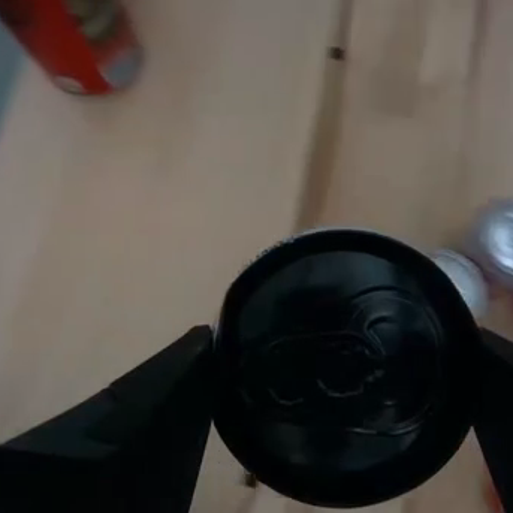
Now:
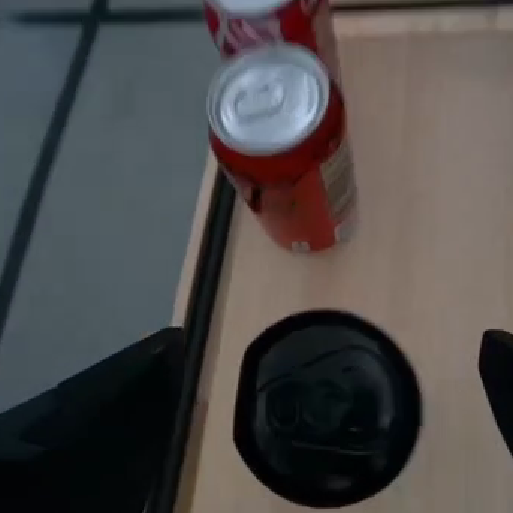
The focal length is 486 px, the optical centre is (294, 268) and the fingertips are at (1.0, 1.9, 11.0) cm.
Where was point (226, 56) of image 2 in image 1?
out of view
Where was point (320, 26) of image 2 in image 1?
out of view
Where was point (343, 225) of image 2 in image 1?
[113, 64]
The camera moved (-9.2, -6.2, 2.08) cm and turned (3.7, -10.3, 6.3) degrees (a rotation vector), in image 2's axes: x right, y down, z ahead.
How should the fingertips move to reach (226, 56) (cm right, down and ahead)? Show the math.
Match in image 1: out of view, so can't triangulate
Depth ≈ 26.8 cm
Right of the camera = (x − centre x) × depth / focal length = (226 − 294) × 26.8 / 486 = -3.7 cm
Down from the camera = (y − centre y) × depth / focal length = (56 − 268) × 26.8 / 486 = -11.7 cm
From the fingertips = (right, down, depth) − fingertips = (-3.7, -11.7, 26.8) − (1.0, 1.9, 11.0) = (-4.7, -13.6, 15.8) cm
Between the fingers? no
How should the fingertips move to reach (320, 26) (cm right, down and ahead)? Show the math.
Match in image 1: out of view, so can't triangulate
Depth ≈ 25.8 cm
Right of the camera ≈ 1.4 cm
Down from the camera ≈ -13.0 cm
From the fingertips = (right, down, depth) − fingertips = (1.4, -13.0, 25.8) − (1.0, 1.9, 11.0) = (0.4, -14.9, 14.8) cm
Between the fingers? no
